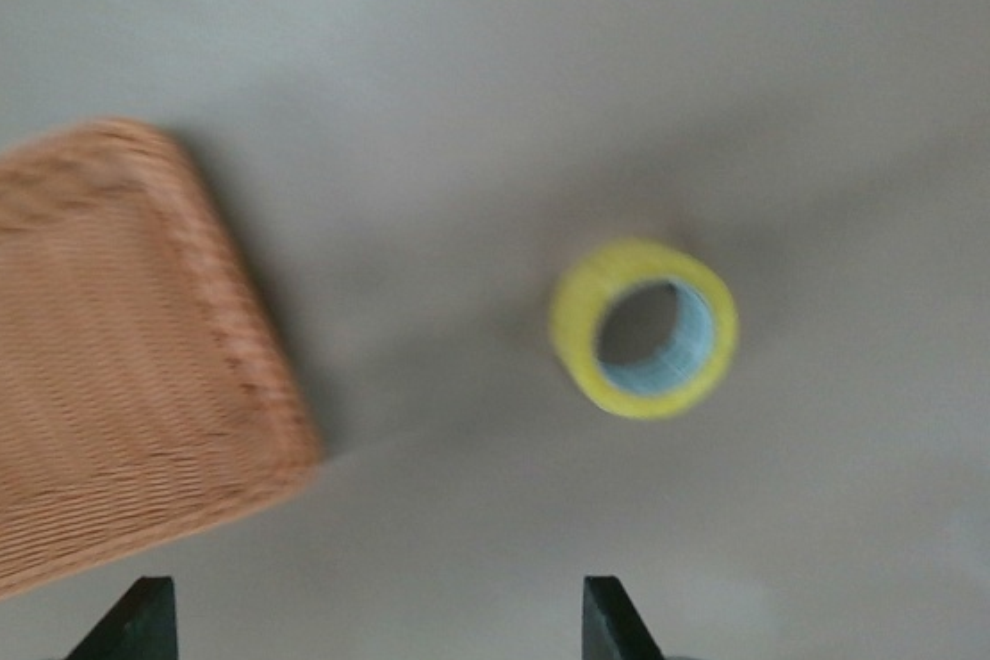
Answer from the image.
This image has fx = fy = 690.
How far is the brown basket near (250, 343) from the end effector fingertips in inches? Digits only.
9.8
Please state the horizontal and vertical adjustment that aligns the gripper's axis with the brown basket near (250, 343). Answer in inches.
left: 3.5, up: 1.4
